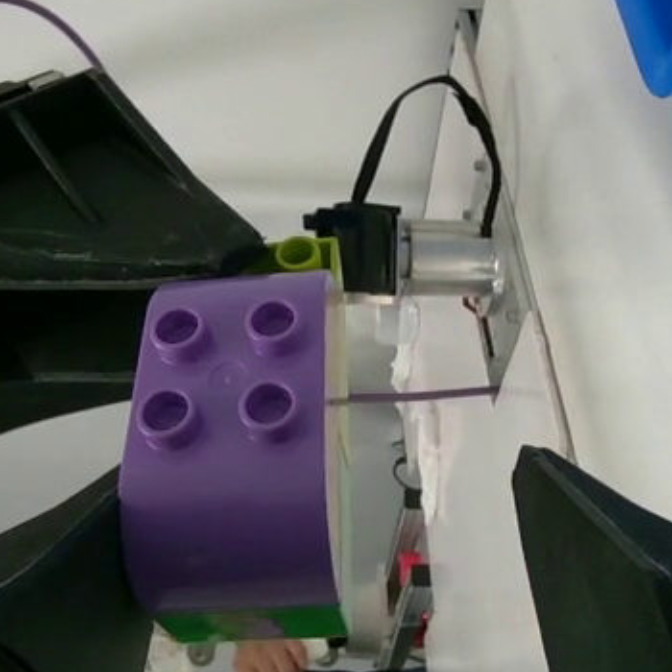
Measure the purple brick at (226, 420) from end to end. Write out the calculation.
Actual span ≈ 5.6 cm
Edge pixels: (225, 282), (229, 610)
Span in the image = √((229 − 225)² + (610 − 282)²) = 328 px
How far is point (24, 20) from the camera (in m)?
0.83
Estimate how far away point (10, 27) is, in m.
0.83
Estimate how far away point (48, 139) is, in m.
0.19
